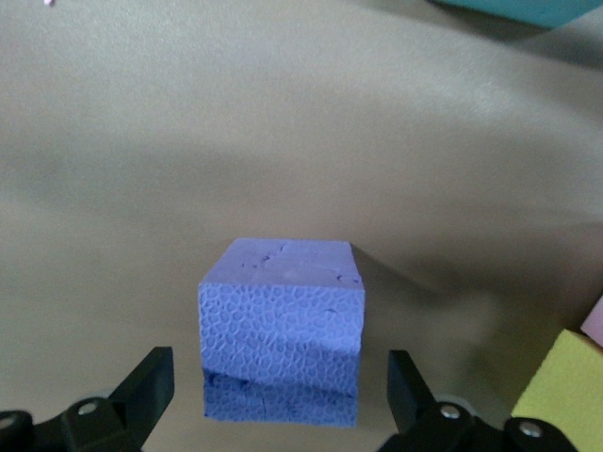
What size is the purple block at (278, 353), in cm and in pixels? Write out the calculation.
Physical size ≈ 7.8 cm
Endpoints: (276, 421), (284, 240)
Apparent size = √((284 - 276)² + (421 - 240)²) = 181 px
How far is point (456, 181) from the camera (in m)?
0.176
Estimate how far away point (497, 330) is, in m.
0.194
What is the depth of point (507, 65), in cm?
16.2
